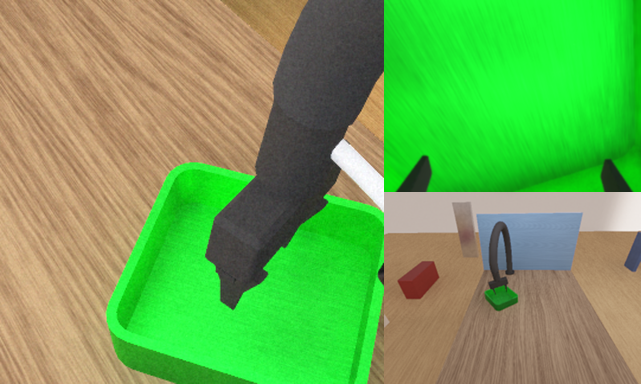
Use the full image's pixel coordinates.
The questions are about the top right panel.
Prompt: Out of point x=608, y=38 and point x=578, y=130, which one is the farther away?
Response: point x=578, y=130

Prompt: Next: point x=458, y=186 or the bin at pixel x=484, y=59, which is closer to the camera?
Response: the bin at pixel x=484, y=59

Prompt: Work out how far point x=527, y=142 is from the camera's viewpoint.
Response: 18.6cm

Prompt: How far would I have to move to get from the bin at pixel x=484, y=59 to point x=527, y=142 in a straight line?
Response: 7.1cm

Prompt: please estimate depth for point x=402, y=64
Response: 14.0cm

